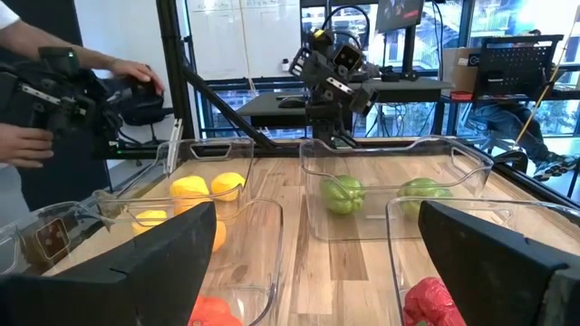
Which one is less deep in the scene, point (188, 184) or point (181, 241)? Point (181, 241).
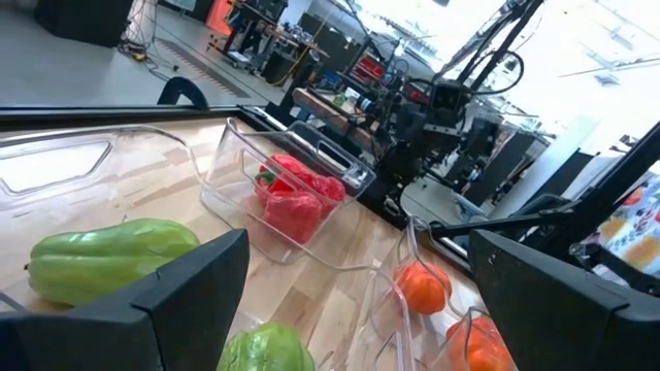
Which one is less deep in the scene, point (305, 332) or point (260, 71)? Point (305, 332).
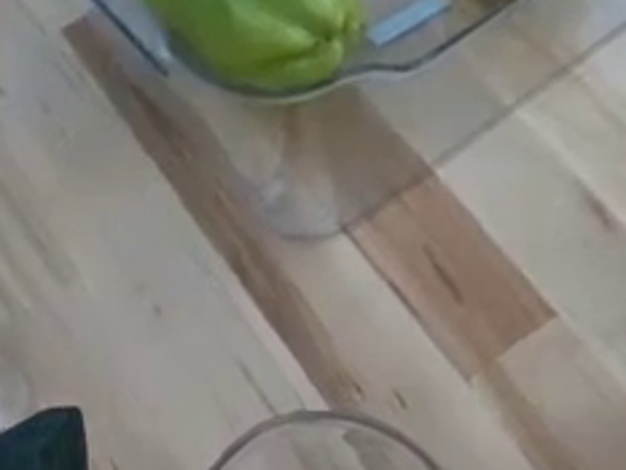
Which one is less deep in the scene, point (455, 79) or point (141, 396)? Point (141, 396).
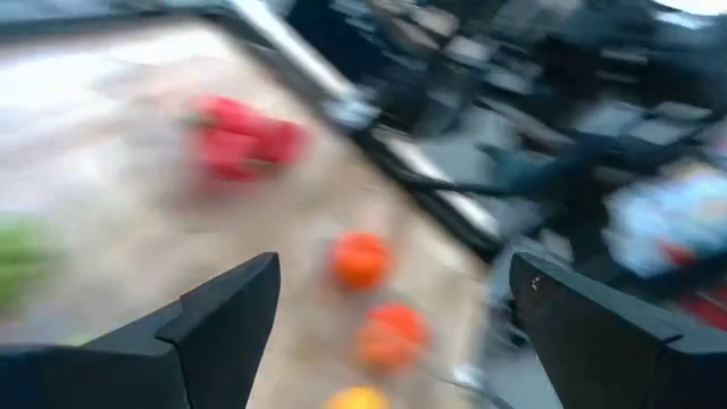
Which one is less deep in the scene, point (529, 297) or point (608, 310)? Point (608, 310).
